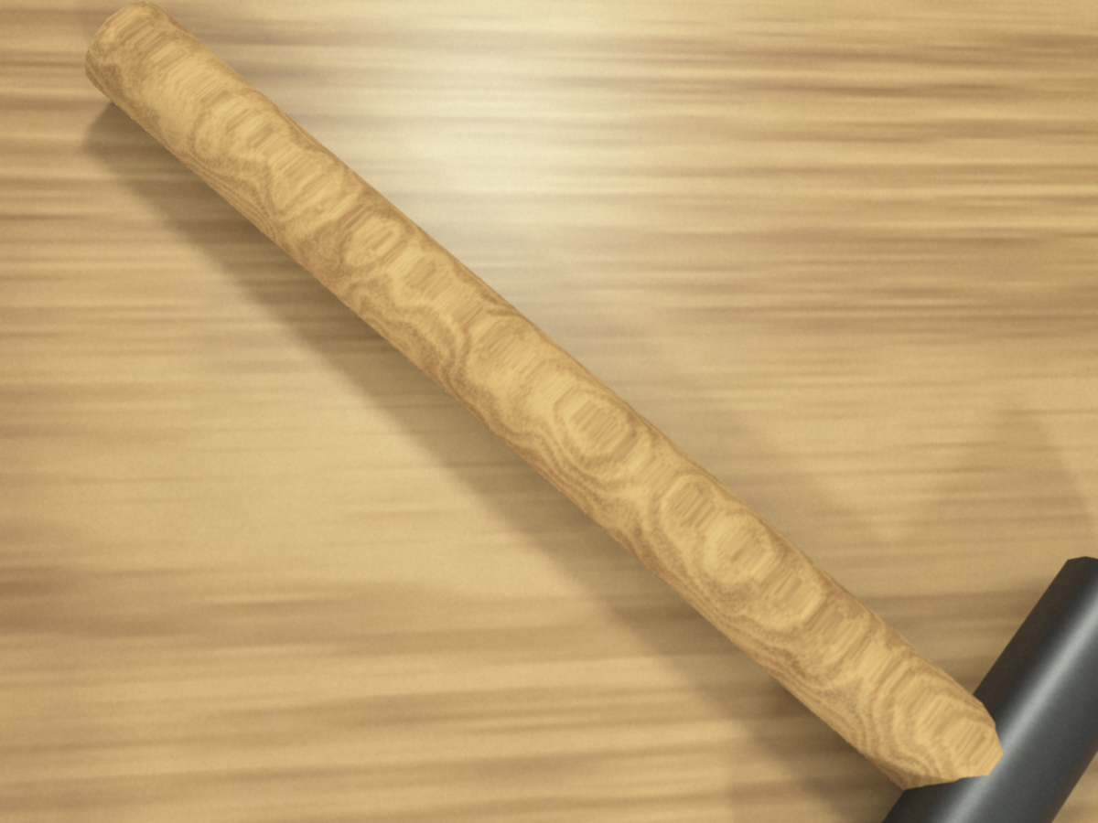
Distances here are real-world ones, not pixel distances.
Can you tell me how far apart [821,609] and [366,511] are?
0.102 m

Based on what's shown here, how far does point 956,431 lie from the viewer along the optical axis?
311mm

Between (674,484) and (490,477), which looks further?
(490,477)

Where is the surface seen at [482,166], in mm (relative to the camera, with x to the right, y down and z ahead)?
(-17, -62, 322)

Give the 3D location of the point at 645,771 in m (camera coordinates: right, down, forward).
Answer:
(0.021, 0.077, 0.270)

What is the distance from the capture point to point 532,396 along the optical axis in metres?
0.273

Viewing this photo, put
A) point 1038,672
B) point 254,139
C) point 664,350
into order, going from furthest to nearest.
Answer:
point 664,350 → point 254,139 → point 1038,672

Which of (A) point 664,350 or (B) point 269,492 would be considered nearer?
(B) point 269,492

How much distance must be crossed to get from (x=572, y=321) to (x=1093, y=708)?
0.144 metres

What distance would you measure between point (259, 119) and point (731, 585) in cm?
14.9

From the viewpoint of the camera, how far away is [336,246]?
282 millimetres

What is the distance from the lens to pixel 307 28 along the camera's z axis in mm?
331

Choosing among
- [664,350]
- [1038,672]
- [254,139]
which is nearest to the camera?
[1038,672]

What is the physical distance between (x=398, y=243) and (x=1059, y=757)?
0.578 ft

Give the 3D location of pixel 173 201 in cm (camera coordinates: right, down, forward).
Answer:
(-9.1, -5.1, 30.7)

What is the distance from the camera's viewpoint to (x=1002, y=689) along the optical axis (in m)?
0.266

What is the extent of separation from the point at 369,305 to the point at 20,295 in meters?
0.083

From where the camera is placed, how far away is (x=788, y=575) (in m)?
0.264

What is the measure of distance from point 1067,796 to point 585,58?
21.4 cm

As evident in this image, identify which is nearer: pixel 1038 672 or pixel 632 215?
pixel 1038 672

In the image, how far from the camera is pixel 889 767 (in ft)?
0.858

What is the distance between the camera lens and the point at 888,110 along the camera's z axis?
1.133ft

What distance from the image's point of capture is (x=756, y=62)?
1.134ft
